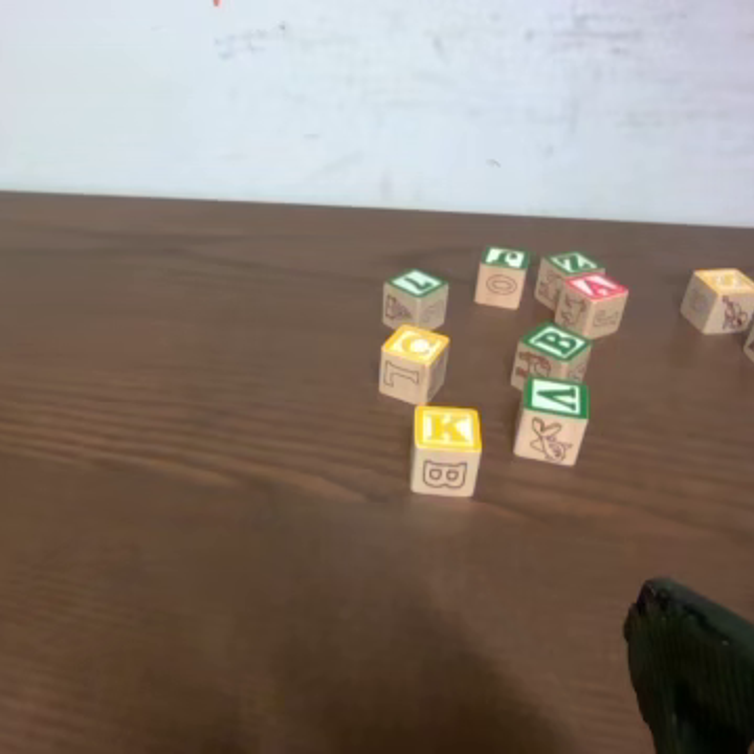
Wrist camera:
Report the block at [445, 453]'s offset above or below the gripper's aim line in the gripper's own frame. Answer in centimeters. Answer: down by 9.6 centimeters
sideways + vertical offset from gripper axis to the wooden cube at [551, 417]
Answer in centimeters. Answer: right by 12.6 centimeters, then down by 8.9 centimeters
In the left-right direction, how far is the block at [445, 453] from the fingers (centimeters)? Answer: right by 7.1 centimeters
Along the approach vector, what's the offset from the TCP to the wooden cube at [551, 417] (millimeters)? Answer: 214 millimeters
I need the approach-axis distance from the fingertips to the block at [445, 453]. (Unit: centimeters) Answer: 19.3 centimeters
